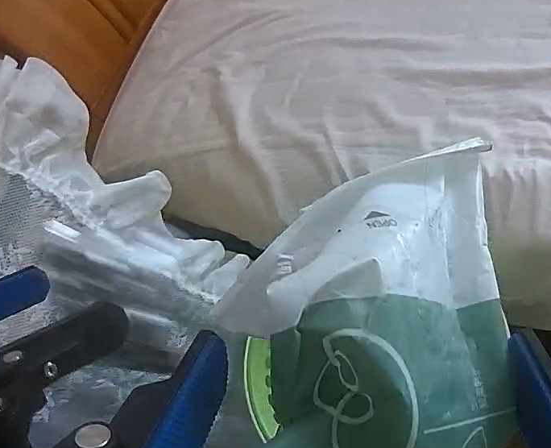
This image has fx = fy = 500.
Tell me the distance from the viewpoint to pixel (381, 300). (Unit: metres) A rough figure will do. 0.09 metres.
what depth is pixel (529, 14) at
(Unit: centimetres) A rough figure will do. 54 centimetres.
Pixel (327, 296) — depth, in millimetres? 89 millimetres.
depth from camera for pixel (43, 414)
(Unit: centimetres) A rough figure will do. 37 centimetres.
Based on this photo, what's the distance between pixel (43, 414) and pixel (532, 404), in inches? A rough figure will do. 16 inches.
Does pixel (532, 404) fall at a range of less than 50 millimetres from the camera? No.
